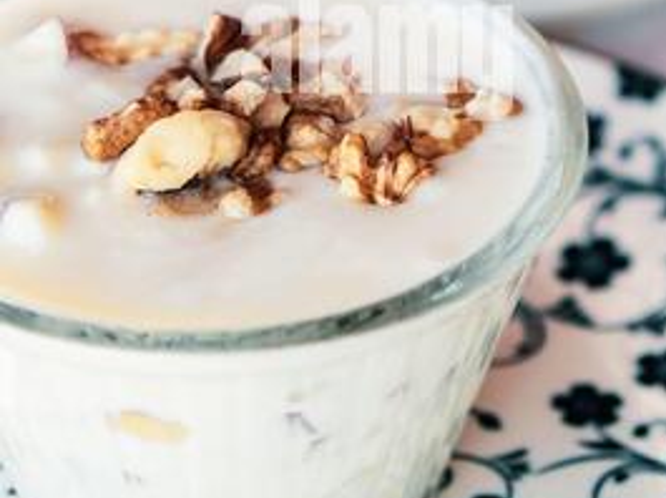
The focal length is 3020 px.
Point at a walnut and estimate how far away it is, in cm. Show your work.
Position in the image: (182, 152)
Endpoints: (114, 177), (247, 127)
Size in the image = sqrt((247 - 114)**2 + (177 - 127)**2) = 142 px
Physical size ~ 1.9 cm
Distance = focal length * physical size / size in the image = 3020 * 1.9 / 142 = 40.4 cm
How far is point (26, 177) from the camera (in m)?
0.41
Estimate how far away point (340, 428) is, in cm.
40.3
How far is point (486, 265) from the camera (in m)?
0.39
